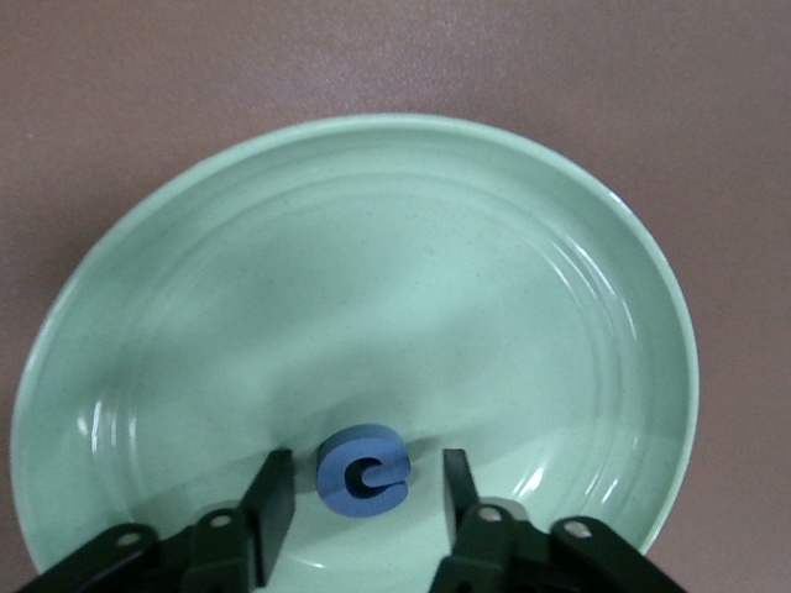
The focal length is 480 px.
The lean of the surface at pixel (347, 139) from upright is 24°.
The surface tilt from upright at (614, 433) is 55°.
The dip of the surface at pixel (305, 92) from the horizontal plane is 0°.
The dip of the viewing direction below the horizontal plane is 71°.
